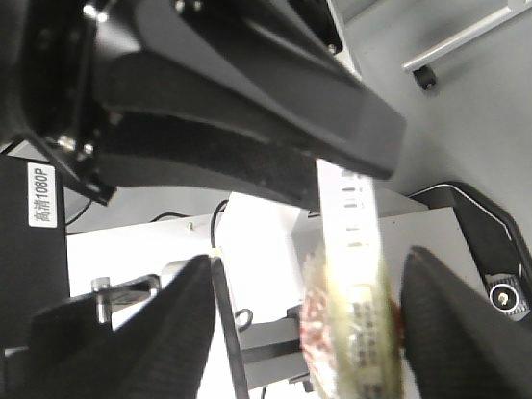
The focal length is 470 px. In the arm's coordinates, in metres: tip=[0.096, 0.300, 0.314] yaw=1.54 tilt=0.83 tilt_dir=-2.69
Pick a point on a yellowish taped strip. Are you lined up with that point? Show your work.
Yellowish taped strip: pixel (350, 302)
Where the gripper would land if lowered straight down: (314, 286)
Offset right in the picture ≈ 0.013 m
Offset up in the picture ≈ -0.005 m
Picture right, in the arm's axes = (cos(yaw), sin(yaw)) = (cos(1.54), sin(1.54)) = (0.031, 1.000)
Picture up, in the arm's axes = (-sin(yaw), cos(yaw)) = (-1.000, 0.031)
Move = offset right · picture right + offset up · picture up = 0.013 · (0.031, 1.000) + (-0.005) · (-1.000, 0.031) = (0.005, 0.013) m
Goal = tip + move = (0.096, 0.300) + (0.005, 0.013) = (0.101, 0.313) m
Distance to move = √(0.005² + 0.013²) = 0.014 m
Lined up (within 0.02 m)? 0.014 < 0.02, so yes
